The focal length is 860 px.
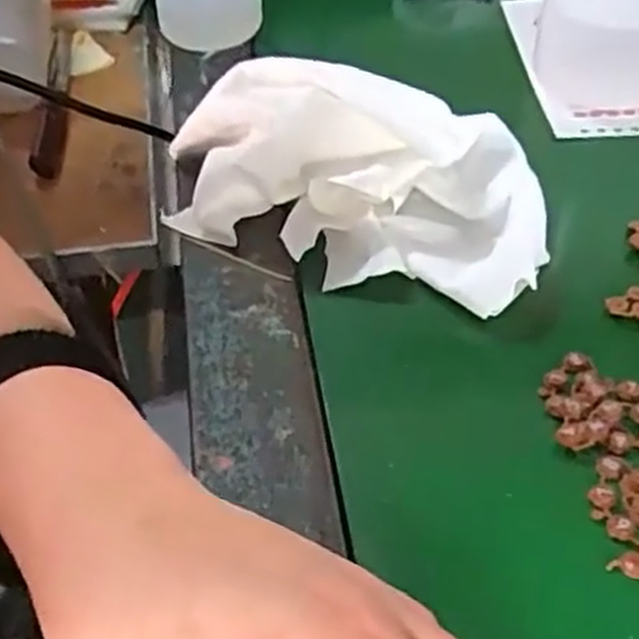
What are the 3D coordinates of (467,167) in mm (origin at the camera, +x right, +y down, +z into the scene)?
(71, -72, 426)

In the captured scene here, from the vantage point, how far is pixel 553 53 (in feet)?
1.599

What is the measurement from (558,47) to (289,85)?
0.565 feet

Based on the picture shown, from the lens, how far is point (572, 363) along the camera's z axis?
1.127 feet

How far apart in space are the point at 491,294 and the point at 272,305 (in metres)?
0.091

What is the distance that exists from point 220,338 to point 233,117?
10.9 centimetres

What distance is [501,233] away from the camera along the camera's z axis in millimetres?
391

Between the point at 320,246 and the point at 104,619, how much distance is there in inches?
9.63

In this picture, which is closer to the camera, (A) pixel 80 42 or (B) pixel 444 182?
(B) pixel 444 182

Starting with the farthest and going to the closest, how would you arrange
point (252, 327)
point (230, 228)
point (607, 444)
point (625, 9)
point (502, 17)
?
point (502, 17) > point (625, 9) > point (230, 228) > point (252, 327) > point (607, 444)

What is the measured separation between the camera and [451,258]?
0.385 meters

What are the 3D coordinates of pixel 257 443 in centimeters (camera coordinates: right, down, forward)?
(-2.3, 4.5, 31.1)

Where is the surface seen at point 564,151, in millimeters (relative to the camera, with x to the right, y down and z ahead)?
(127, -87, 465)

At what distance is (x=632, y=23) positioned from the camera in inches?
17.22

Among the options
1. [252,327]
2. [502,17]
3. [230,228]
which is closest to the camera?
[252,327]

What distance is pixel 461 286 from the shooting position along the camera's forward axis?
0.367m

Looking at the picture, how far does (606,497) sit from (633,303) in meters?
0.100

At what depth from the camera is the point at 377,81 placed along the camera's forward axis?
385 mm

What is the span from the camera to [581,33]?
0.461 metres

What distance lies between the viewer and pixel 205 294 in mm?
372

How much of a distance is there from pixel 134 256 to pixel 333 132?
0.194 m

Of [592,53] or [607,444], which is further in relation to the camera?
[592,53]
